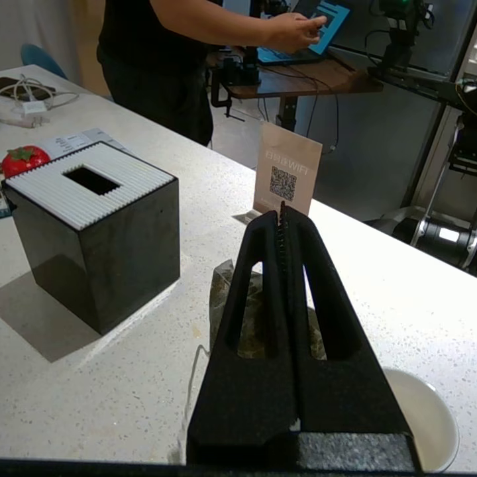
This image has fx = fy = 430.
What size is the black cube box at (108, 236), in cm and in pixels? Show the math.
Physical size ~ 20.3 cm
Edges: (75, 152), (137, 308)
Size in pixels = sqrt((137 - 75)**2 + (308 - 152)**2) = 168 px
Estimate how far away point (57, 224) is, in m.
0.42
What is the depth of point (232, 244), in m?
0.64
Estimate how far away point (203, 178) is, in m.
0.79
